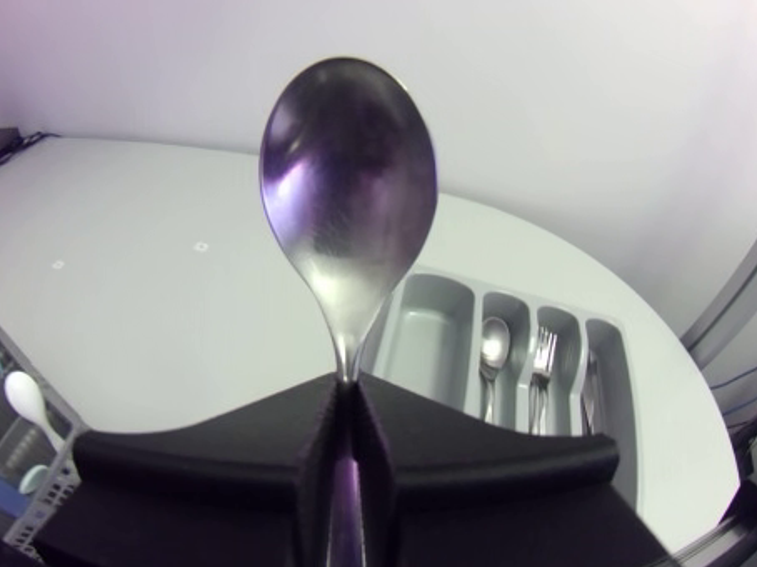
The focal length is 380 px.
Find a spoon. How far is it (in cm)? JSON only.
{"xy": [345, 150], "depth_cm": 7.8}
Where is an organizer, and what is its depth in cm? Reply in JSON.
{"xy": [424, 341], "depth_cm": 40.7}
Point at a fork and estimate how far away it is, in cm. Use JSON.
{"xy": [546, 339], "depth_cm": 39.5}
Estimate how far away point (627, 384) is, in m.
0.32
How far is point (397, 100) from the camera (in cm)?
7.4
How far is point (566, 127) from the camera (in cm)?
50.2
